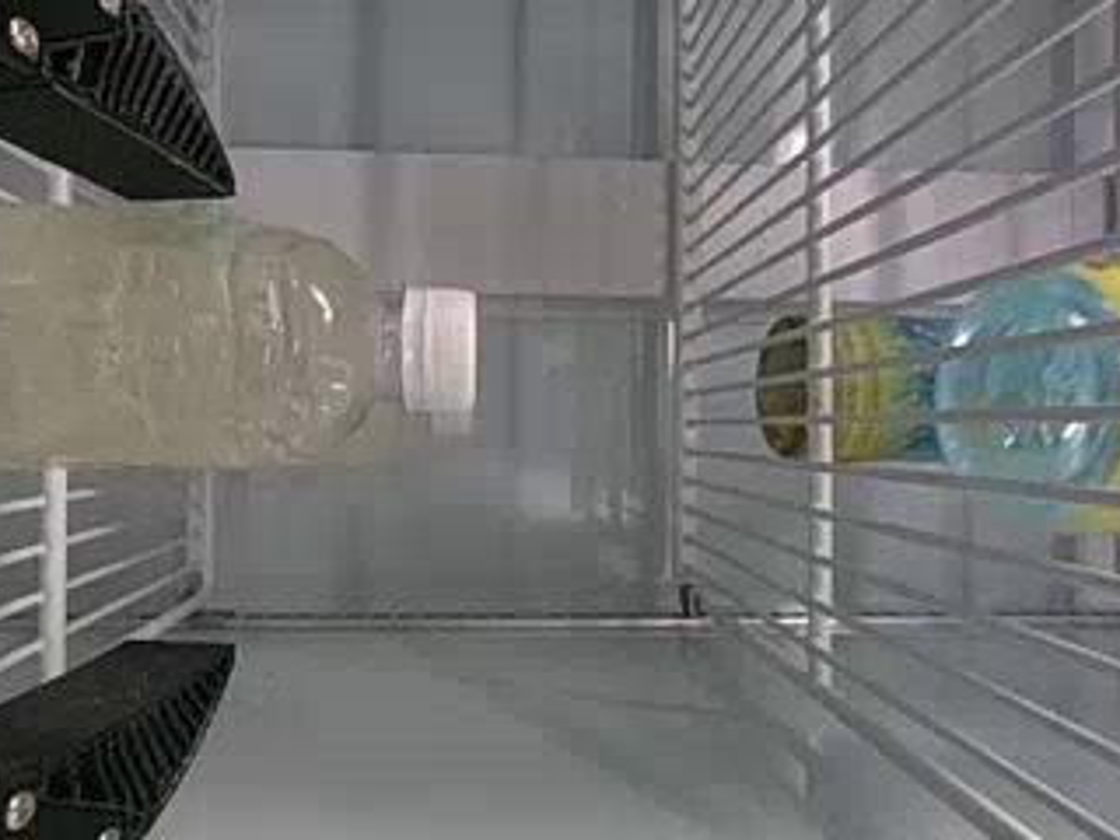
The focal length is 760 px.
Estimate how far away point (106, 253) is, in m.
0.16
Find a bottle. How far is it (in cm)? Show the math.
Location: (110, 337)
Edges: (174, 211), (174, 463)
Size in pixels = 463 - 211 = 252 px
Actual size ≈ 5.6 cm
Depth = focal length · actual size / size in pixels = 760 · 5.6 / 252 = 16.9 cm
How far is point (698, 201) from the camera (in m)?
0.45
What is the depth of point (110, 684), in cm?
15.1
